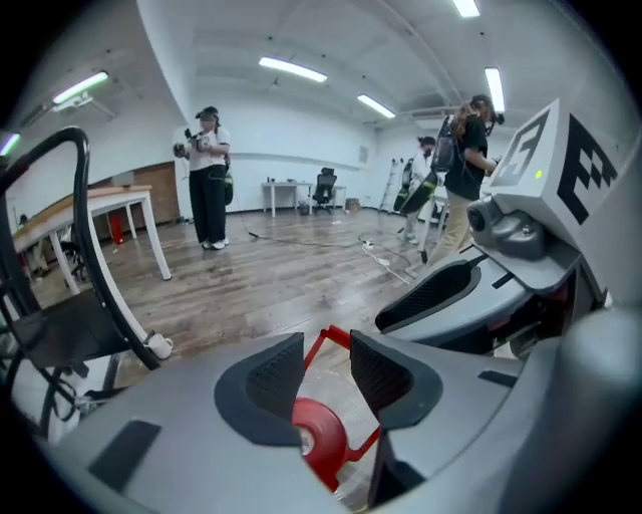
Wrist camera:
Please tell me the depth of point 316,219 as seen from the camera. [cm] -> 328
How much further from the lens than point 202,154 is point 217,238 (cm)? -> 42
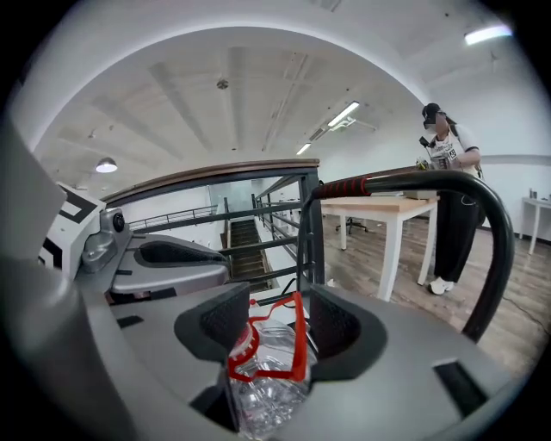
Please tell me the depth of point 352,263 as seen from the camera. [cm] -> 144
How much further from the lens than point 194,175 is point 249,114 (cm)? -> 286
